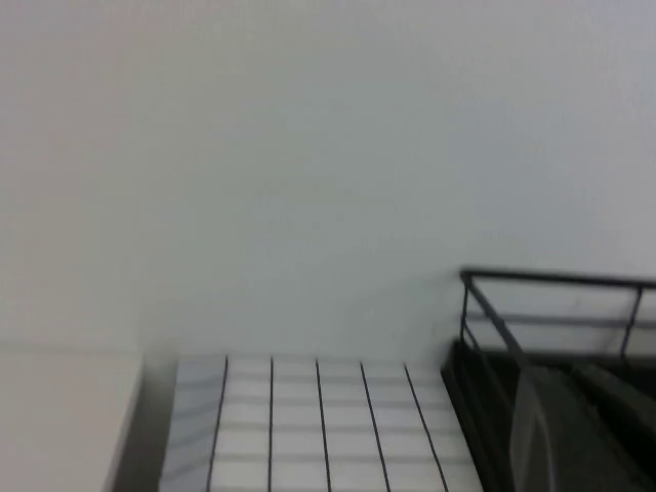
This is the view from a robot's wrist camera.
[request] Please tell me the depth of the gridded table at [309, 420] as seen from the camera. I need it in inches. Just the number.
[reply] 25
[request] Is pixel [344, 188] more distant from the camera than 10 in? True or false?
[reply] True
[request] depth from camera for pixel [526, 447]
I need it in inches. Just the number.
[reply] 4
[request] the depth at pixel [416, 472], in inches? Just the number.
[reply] 22
